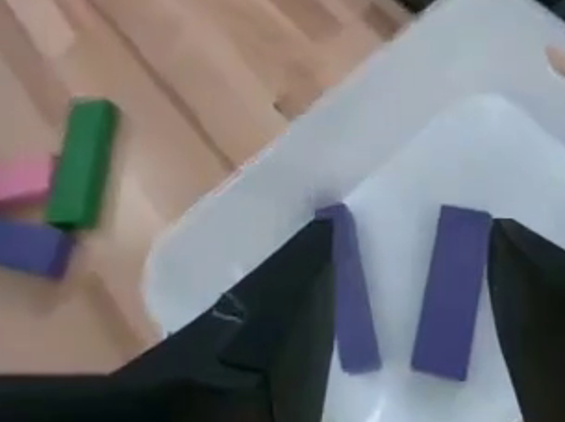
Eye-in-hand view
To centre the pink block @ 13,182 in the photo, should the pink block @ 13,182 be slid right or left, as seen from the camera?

right

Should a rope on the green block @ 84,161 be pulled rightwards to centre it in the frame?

yes

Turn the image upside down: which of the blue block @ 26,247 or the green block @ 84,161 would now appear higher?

the blue block

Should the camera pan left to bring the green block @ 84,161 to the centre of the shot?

yes

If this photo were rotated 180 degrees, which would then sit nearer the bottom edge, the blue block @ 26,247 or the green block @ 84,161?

the green block

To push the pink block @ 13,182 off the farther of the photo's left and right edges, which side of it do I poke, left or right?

left

